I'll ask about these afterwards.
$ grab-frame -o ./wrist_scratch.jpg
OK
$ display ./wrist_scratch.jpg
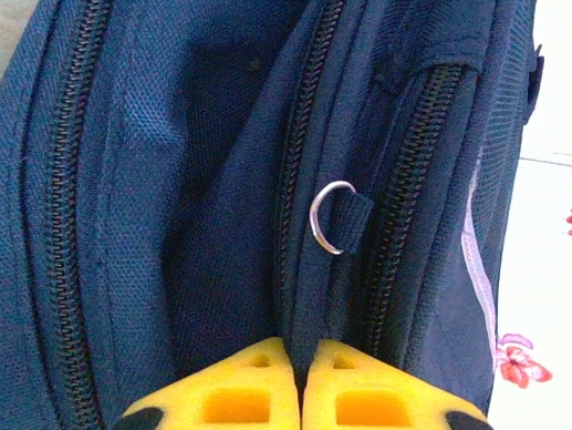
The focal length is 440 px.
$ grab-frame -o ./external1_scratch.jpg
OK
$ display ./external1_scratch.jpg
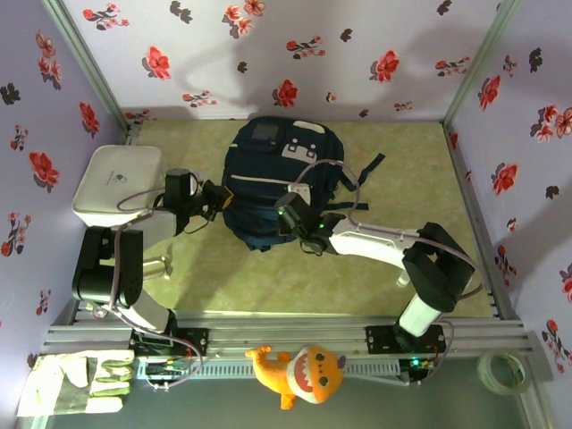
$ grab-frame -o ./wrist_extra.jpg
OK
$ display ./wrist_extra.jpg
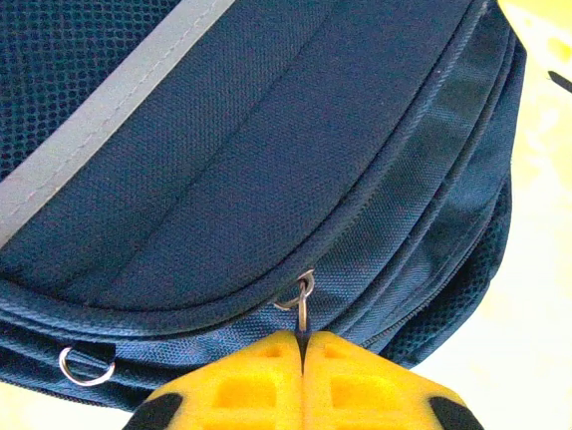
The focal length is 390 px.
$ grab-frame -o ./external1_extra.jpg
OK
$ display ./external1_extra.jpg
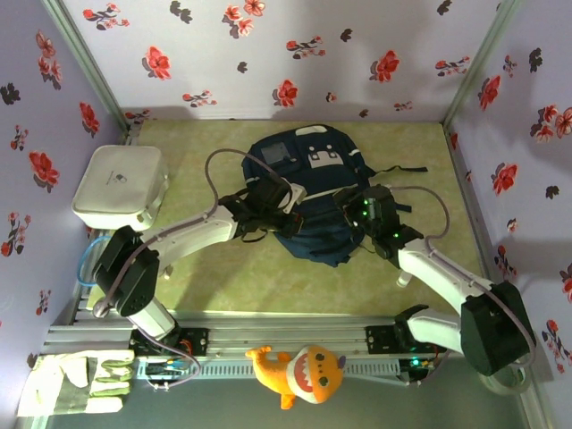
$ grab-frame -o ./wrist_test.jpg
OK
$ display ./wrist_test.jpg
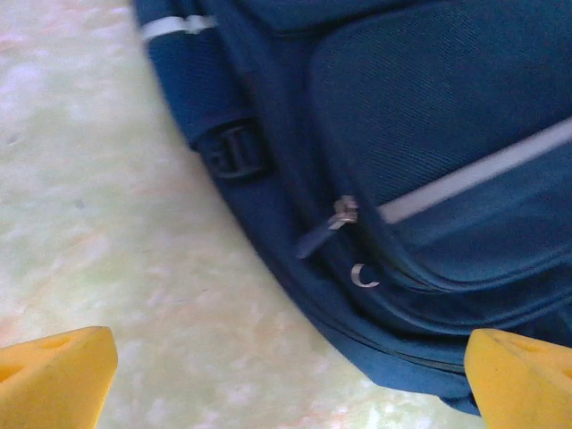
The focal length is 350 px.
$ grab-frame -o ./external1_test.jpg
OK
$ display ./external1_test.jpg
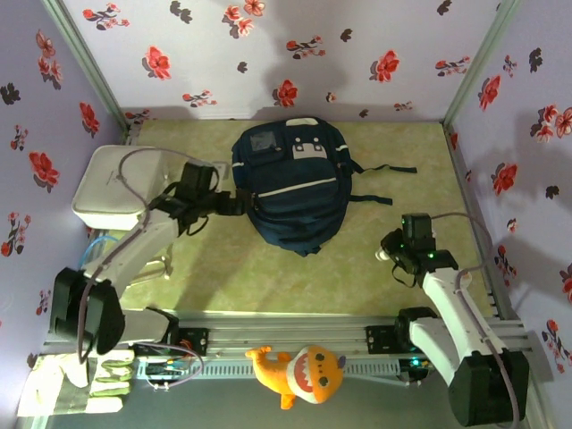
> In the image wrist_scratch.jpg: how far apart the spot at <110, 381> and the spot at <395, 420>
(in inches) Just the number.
2.4
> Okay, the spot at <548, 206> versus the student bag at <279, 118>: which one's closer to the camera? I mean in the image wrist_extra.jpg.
student bag at <279, 118>
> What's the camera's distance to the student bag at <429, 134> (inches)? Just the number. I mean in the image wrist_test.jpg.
7.3
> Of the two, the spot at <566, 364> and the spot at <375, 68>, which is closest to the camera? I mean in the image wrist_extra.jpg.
spot at <375, 68>
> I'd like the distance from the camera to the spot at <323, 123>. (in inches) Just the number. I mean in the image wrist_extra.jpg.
3.1
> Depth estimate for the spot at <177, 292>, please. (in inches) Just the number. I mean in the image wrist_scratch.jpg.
4.1
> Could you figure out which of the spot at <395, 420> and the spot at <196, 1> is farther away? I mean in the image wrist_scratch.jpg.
spot at <196, 1>
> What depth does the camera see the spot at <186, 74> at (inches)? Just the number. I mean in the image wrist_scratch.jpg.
3.8
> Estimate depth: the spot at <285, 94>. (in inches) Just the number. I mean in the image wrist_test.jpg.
7.7
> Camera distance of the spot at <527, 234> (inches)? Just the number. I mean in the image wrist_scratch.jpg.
30.6
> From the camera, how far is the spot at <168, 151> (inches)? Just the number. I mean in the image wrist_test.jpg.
9.9
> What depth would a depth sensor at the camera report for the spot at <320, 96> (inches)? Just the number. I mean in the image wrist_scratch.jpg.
3.3
